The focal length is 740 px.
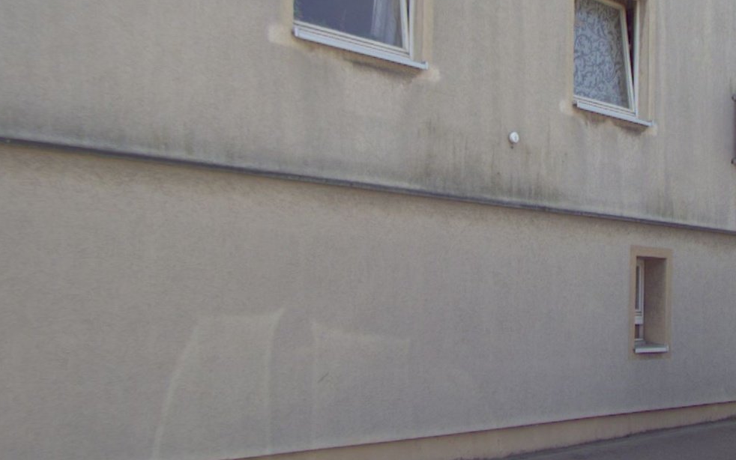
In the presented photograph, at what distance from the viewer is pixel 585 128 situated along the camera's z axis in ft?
23.1

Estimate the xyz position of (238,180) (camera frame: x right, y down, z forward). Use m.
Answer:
(-0.84, -0.31, 5.18)

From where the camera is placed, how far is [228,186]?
5154mm

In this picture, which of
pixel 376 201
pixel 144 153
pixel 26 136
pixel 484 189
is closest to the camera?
pixel 26 136

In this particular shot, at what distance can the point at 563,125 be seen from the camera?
6875 millimetres

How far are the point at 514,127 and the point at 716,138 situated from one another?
309 centimetres

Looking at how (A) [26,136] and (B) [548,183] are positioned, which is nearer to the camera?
(A) [26,136]

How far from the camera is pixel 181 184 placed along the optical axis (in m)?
5.01

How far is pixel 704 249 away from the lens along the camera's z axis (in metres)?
7.77

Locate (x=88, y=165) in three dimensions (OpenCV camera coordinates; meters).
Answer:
(-1.62, -0.36, 4.73)

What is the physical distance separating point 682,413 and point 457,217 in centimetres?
358

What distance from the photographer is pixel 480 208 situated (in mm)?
6222

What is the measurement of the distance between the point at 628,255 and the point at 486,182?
1.86m

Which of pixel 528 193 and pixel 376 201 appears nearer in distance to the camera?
pixel 376 201

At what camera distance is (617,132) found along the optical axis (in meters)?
7.23

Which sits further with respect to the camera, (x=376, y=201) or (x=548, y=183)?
(x=548, y=183)

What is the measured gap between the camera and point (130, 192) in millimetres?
4847

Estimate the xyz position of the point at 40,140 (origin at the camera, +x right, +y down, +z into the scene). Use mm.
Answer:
(-1833, -478, 4613)

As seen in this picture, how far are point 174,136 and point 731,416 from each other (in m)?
6.66

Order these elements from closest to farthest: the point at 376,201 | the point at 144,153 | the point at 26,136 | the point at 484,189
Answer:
1. the point at 26,136
2. the point at 144,153
3. the point at 376,201
4. the point at 484,189

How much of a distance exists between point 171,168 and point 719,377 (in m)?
6.20

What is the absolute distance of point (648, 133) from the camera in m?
7.47

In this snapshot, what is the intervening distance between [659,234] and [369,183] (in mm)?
3476
